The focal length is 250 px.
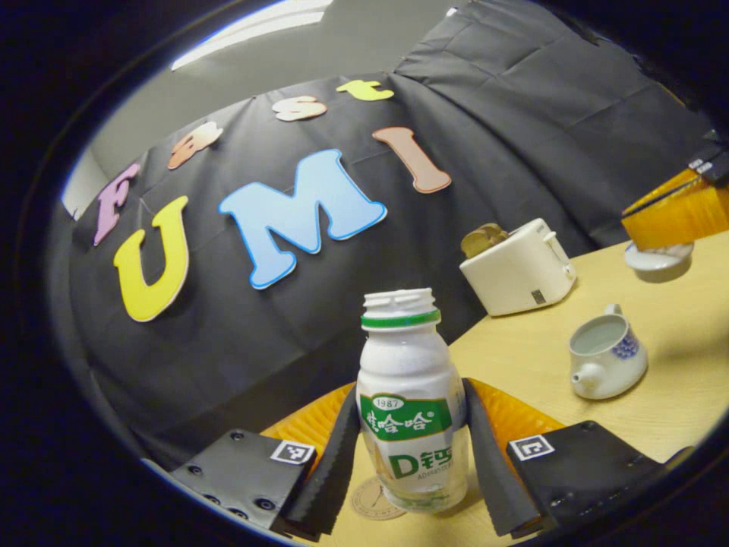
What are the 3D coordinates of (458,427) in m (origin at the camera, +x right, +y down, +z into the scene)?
(0.043, 0.089, 0.093)

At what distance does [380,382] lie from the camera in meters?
0.097

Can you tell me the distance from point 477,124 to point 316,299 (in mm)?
823

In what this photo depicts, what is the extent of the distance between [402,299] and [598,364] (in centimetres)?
17.6

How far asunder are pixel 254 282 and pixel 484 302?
0.524 m

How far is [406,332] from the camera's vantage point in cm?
10.2

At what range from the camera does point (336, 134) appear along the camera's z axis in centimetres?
64.7

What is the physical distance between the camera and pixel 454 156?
0.687 meters

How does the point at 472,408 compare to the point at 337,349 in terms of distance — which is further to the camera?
the point at 337,349

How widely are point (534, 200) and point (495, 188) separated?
13.2cm

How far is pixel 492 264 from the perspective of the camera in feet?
1.364

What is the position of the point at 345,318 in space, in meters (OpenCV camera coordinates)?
(-0.042, 0.110, 0.516)

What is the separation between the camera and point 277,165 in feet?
1.934

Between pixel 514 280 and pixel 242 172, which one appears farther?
pixel 242 172

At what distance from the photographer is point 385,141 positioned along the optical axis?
65.7 centimetres

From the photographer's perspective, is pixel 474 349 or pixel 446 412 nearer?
pixel 446 412

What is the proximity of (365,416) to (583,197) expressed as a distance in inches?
31.68

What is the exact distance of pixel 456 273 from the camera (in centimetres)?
58.1

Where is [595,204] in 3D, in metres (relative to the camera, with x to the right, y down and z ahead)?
(0.677, -0.248, 0.449)

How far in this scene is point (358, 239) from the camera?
22.21 inches

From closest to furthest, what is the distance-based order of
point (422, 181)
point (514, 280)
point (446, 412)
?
point (446, 412) → point (514, 280) → point (422, 181)

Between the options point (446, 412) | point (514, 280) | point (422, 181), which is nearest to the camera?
point (446, 412)

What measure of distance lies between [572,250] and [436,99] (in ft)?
2.753
